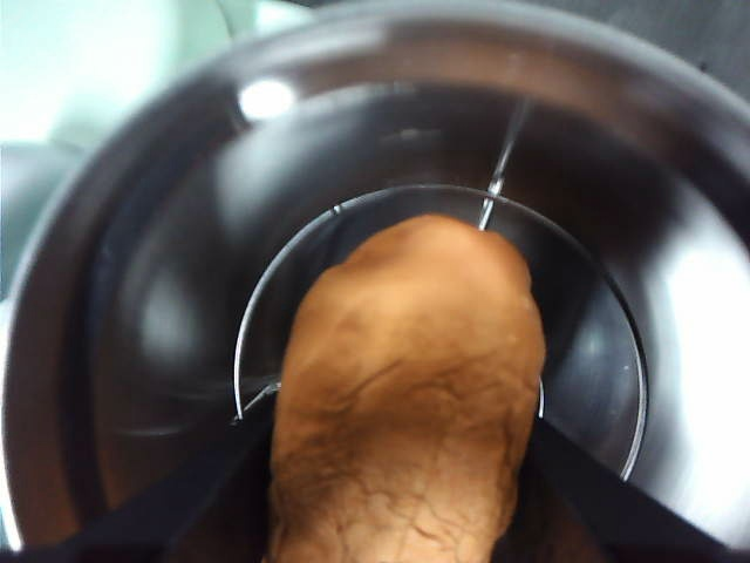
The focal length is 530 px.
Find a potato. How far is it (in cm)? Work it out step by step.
Position in the image: (411, 400)
Endpoints: (281, 383), (535, 401)
Size in the image = √((535 - 281)² + (401 - 383)²) = 255 px
Physical size ≈ 4.3 cm
Depth = focal length × physical size / size in the image = 530 × 4.3 / 255 = 8.9 cm
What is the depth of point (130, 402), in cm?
13.5
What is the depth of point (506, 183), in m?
0.124
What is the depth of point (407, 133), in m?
0.116
